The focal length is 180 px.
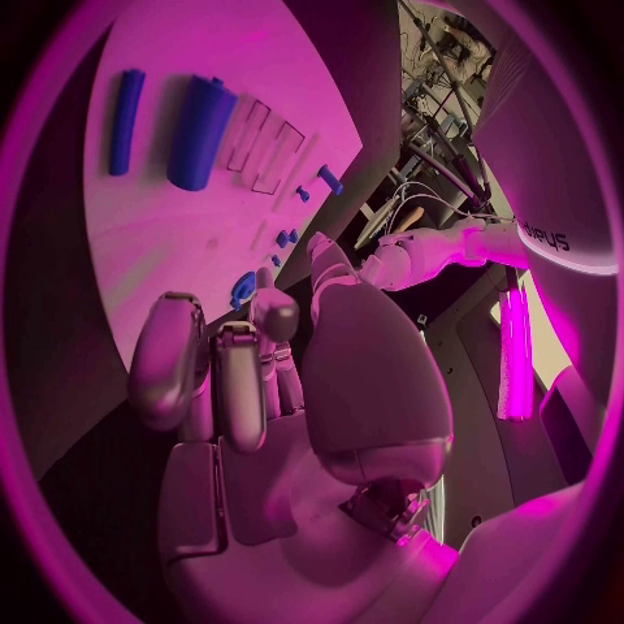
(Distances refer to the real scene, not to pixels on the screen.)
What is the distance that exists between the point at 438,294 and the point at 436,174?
7.350ft

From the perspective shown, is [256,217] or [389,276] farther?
[389,276]

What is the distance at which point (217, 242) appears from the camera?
0.200 m

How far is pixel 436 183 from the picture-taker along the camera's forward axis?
3.360ft

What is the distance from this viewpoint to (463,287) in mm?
2422

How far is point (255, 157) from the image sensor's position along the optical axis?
137mm

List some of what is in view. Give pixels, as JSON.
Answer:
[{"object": "cylinder", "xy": [198, 130]}]

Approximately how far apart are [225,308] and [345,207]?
0.431 m

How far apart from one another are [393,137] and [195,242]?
50.9 centimetres

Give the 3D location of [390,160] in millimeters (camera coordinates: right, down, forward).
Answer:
(288, -417, 478)

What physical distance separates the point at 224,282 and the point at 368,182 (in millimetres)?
508

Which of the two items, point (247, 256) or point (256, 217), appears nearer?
point (256, 217)

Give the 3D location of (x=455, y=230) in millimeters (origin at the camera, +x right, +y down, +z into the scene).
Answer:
(439, -190, 384)

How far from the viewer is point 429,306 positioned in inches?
108.57

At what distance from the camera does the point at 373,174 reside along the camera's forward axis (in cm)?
47.6

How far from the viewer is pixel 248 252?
0.918ft

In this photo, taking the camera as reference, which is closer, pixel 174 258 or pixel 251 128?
pixel 251 128

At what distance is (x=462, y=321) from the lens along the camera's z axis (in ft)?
7.006
